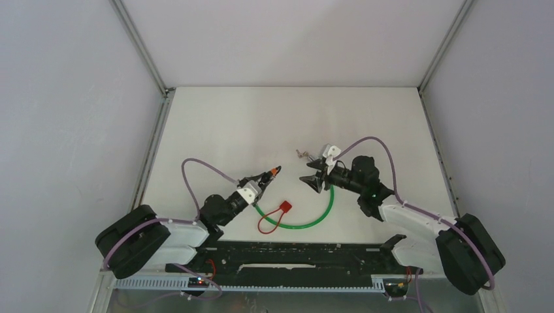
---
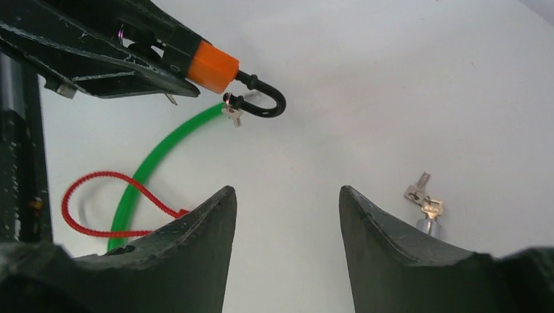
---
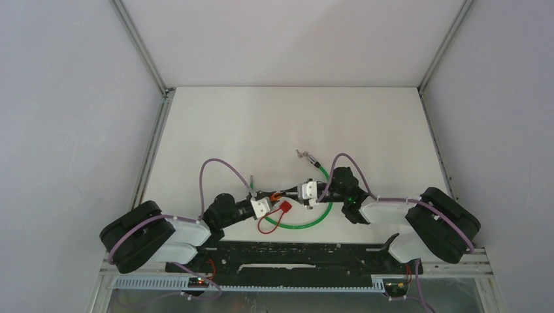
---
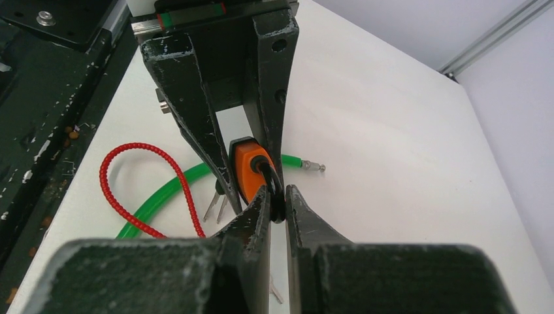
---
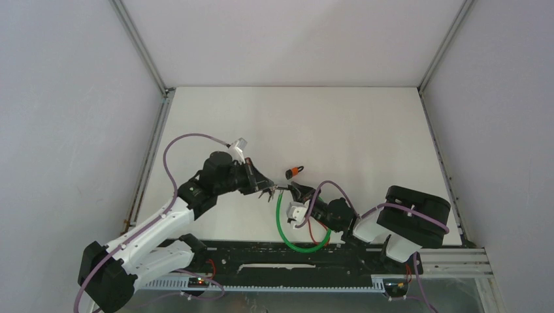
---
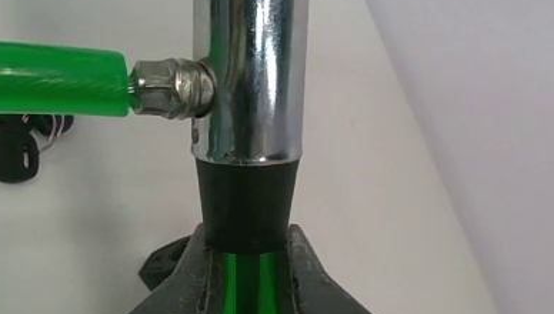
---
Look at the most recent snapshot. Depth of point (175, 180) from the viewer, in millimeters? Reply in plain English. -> Looking through the camera, point (175, 180) is about 312 mm away.
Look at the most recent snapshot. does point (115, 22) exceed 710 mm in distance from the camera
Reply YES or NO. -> NO
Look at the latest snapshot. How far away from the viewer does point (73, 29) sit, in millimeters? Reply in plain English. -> Measured from the camera, point (73, 29) is 295 mm away.
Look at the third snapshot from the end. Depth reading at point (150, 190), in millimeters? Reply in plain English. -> By my estimate, point (150, 190) is 244 mm from the camera.
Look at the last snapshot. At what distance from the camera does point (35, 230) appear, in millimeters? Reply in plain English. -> Point (35, 230) is at a depth of 232 mm.
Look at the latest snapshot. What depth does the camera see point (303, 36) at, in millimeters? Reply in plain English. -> Seen from the camera, point (303, 36) lies at a depth of 118 mm.
